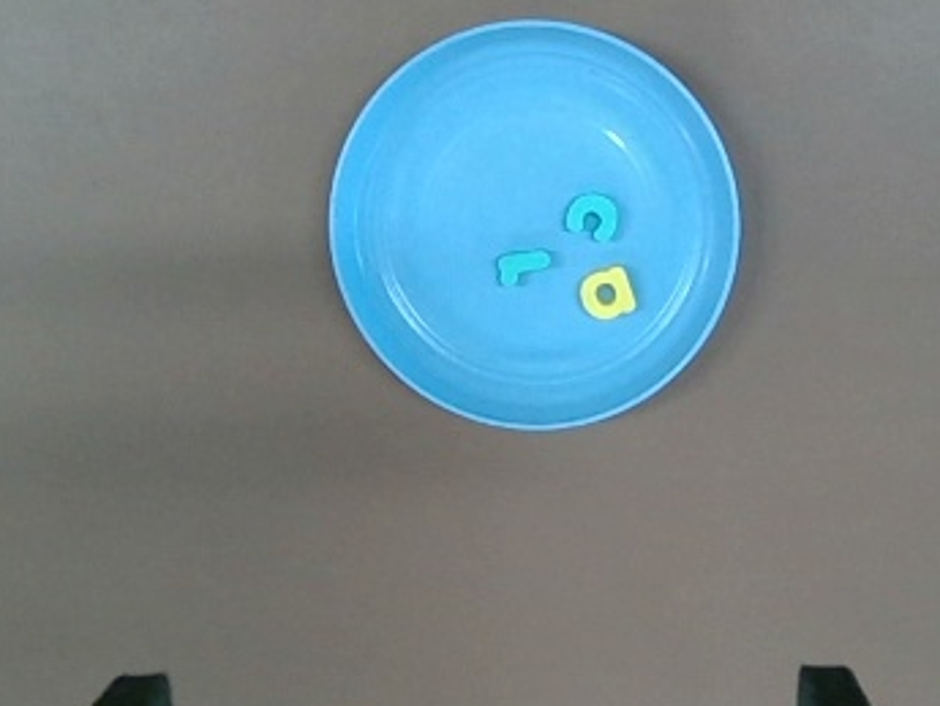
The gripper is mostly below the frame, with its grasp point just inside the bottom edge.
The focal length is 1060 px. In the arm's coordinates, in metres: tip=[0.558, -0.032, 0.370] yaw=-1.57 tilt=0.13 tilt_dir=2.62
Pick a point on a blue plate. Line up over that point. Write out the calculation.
Blue plate: at (535, 189)
Where the gripper would land: (586, 272)
Error right in the image: about -0.024 m
Error up in the image: about 0.042 m
Image right, in the arm's axes = (cos(yaw), sin(yaw)) = (cos(-1.57), sin(-1.57)) = (0.001, -1.000)
Image up, in the arm's axes = (-sin(yaw), cos(yaw)) = (1.000, 0.001)
Move = error right * image right + error up * image up = -0.024 * (0.001, -1.000) + 0.042 * (1.000, 0.001) = (0.042, 0.024) m
Goal = tip + move = (0.558, -0.032) + (0.042, 0.024) = (0.600, -0.008) m
Length of the move = sqrt(0.042^2 + 0.024^2) = 0.048 m
Lined up already (within 0.02 m)? 0.048 >= 0.02, so no
